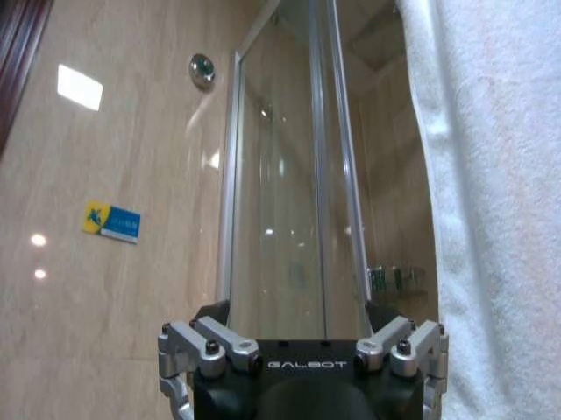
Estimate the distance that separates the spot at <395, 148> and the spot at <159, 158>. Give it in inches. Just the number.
43.1
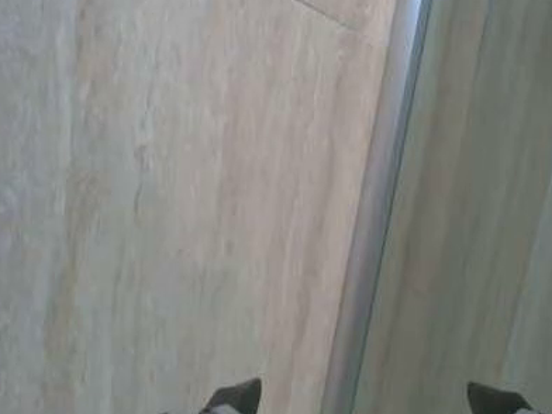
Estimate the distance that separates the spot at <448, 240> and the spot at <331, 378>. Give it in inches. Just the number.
9.6
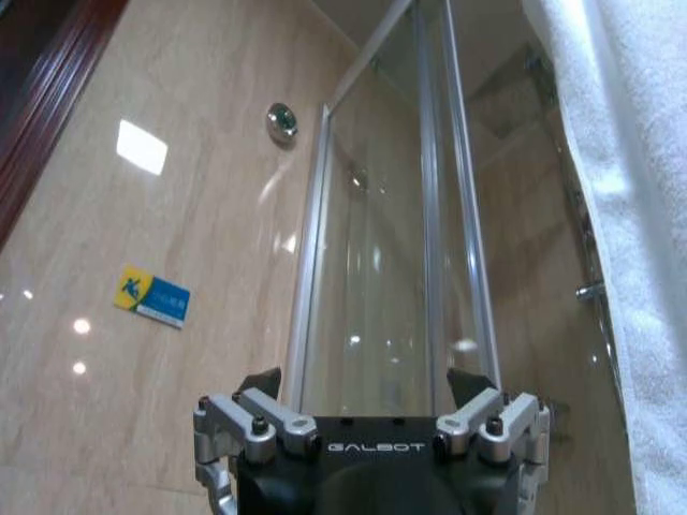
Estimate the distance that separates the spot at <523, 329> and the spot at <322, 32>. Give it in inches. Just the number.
41.0
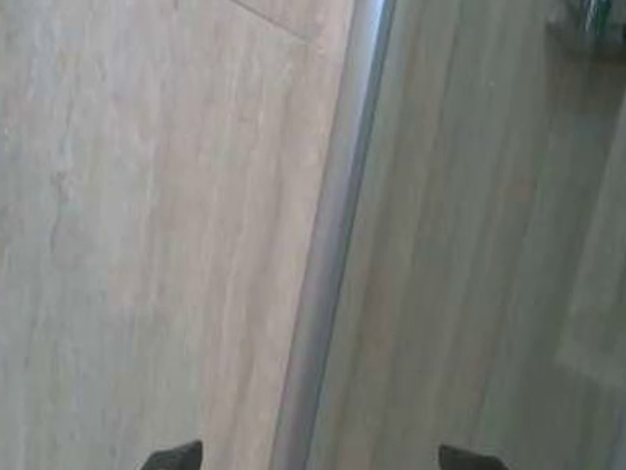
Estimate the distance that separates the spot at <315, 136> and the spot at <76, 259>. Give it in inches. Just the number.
12.3
